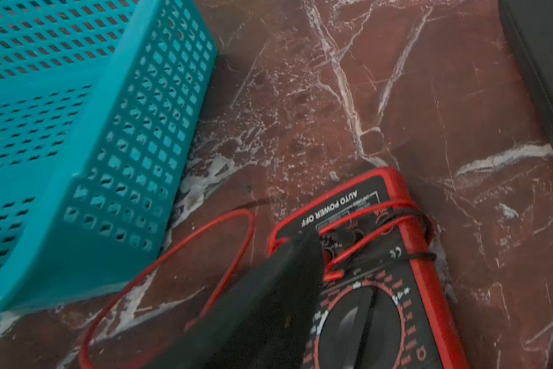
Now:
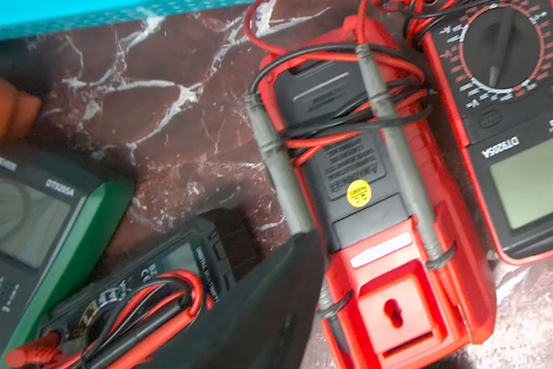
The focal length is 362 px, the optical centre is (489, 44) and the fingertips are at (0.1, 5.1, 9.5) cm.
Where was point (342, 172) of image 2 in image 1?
out of view
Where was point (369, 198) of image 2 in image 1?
out of view
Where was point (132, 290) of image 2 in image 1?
out of view
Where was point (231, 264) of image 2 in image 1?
out of view
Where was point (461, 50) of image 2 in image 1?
[316, 345]
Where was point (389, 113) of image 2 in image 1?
out of view
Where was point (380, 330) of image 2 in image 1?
out of view
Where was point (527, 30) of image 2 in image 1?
[388, 313]
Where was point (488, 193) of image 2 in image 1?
out of view
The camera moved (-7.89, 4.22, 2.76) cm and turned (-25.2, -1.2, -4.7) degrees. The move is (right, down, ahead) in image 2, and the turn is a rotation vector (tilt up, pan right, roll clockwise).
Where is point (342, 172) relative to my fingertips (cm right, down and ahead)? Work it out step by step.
In image 1: out of view, so can't triangulate
Depth ≈ 18.7 cm
Right of the camera ≈ -7.6 cm
Down from the camera ≈ 6.1 cm
Offset = (right, down, depth) − fingertips = (-7.6, 6.1, 18.7) − (0.1, 5.1, 9.5) = (-7.7, 1.0, 9.2) cm
Between the fingers? no
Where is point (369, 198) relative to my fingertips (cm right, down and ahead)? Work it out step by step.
In image 1: out of view, so can't triangulate
Depth ≈ 18.5 cm
Right of the camera ≈ -6.2 cm
Down from the camera ≈ 7.3 cm
Offset = (right, down, depth) − fingertips = (-6.2, 7.3, 18.5) − (0.1, 5.1, 9.5) = (-6.3, 2.2, 9.0) cm
Between the fingers? no
